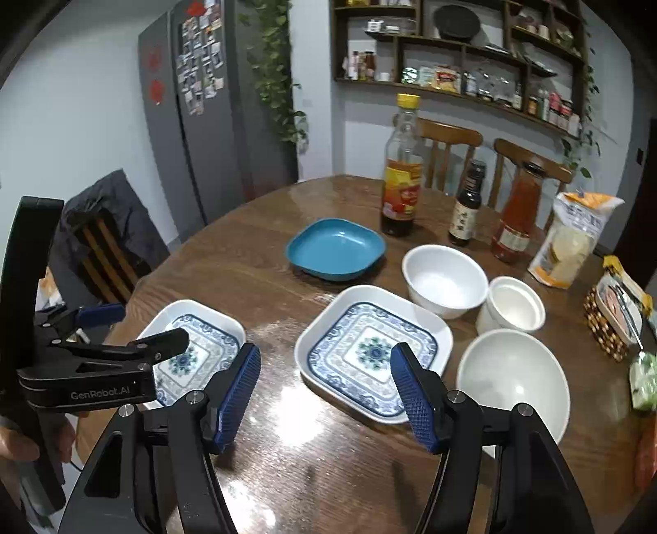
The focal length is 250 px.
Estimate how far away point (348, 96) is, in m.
1.173
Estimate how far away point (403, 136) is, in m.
0.324
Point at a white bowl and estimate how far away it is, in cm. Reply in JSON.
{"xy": [446, 282], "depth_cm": 33.8}
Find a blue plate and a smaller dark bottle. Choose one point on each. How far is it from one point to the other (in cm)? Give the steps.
Blue plate: at (334, 249), depth ≈ 40.3 cm
Smaller dark bottle: at (468, 199), depth ≈ 36.0 cm
Difference across the image ≈ 24.1 cm
Depth difference = 40.3 - 36.0 = 4.3 cm
Distance = sqrt(difference across the image^2 + depth difference^2) = sqrt(24.1^2 + 4.3^2) = 24.5 cm
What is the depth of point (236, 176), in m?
1.140
